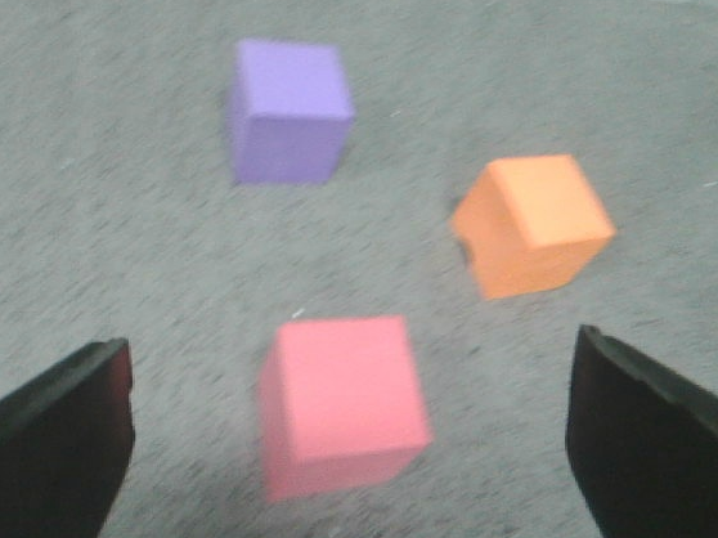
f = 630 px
[request] So which is further, the spot at pixel (84, 366) or the spot at pixel (79, 39)?
[reply] The spot at pixel (79, 39), I'd say.
[request] please estimate depth for the spot at pixel (579, 426)
Report lengths in millimetres.
[reply] The spot at pixel (579, 426) sits about 100 mm away.
[request] Is the spot at pixel (413, 27) in front of the spot at pixel (714, 380), as seen from the camera? Yes or no?
[reply] no
